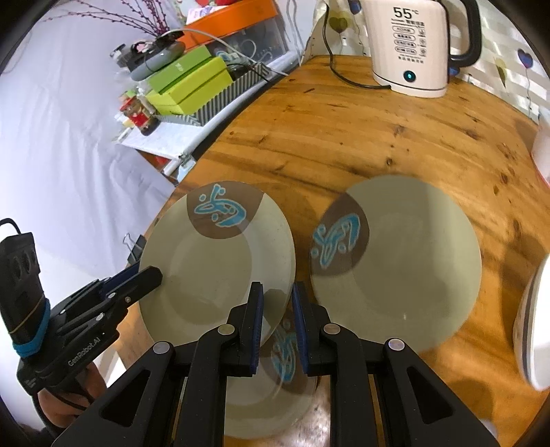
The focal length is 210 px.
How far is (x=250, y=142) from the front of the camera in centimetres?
29.0

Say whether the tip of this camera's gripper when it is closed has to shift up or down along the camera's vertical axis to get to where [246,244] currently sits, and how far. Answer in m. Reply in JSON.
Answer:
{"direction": "up", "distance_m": 0.028}

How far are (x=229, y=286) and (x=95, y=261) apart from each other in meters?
1.213

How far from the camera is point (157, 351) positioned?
6.1 centimetres

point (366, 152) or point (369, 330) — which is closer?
point (369, 330)

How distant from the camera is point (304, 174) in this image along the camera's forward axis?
0.228 m

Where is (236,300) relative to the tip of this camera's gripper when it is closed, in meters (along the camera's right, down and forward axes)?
(-0.027, 0.010, 0.010)

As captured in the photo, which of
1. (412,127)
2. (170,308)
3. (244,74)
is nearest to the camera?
(170,308)

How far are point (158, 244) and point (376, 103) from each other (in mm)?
336

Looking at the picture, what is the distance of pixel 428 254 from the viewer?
0.139 m

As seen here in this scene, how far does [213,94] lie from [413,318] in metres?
0.521

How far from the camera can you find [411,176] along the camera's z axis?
18.1 centimetres

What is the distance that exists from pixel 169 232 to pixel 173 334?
91 millimetres

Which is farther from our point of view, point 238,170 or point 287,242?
point 238,170

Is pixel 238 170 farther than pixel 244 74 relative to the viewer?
No

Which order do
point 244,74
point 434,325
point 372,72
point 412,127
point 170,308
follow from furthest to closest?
1. point 244,74
2. point 372,72
3. point 412,127
4. point 170,308
5. point 434,325

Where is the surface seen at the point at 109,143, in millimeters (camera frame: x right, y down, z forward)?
(-776, -422, 701)

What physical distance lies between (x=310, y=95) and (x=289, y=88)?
62 millimetres

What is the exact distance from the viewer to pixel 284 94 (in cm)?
33.0

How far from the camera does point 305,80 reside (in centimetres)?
33.6

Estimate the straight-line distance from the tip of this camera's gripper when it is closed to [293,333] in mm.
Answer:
50

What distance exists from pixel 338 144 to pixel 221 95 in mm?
294

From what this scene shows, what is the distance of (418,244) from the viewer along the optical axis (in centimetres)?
14.5

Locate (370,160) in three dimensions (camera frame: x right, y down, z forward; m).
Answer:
(0.106, -0.081, 0.206)

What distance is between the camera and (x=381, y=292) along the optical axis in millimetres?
144

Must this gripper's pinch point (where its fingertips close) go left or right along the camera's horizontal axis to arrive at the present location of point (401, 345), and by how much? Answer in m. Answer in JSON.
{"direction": "right", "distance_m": 0.047}

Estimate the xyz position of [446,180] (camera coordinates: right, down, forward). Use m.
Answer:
(0.181, -0.056, 0.163)
